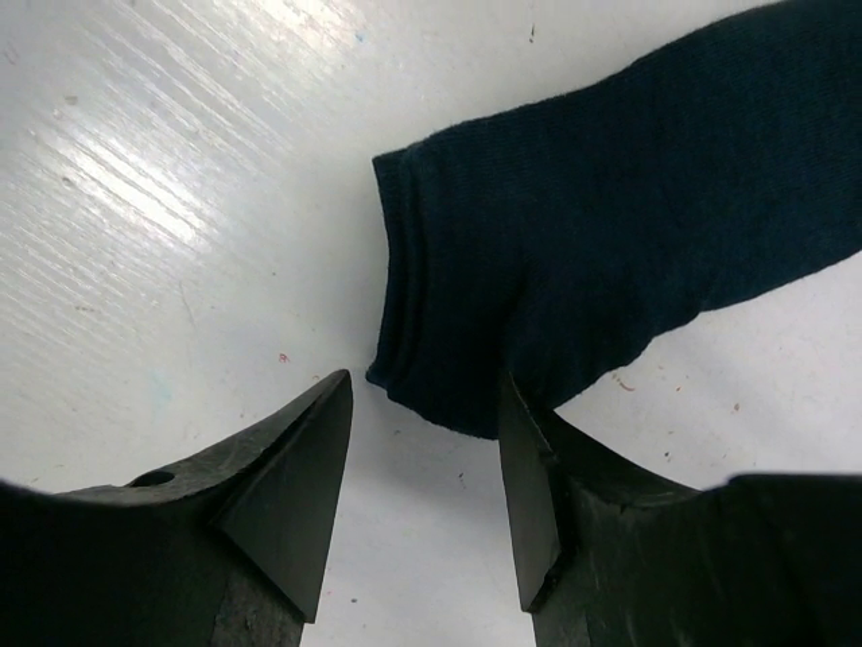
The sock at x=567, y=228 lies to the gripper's right.
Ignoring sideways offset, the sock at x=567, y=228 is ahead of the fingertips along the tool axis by 0.04 m.
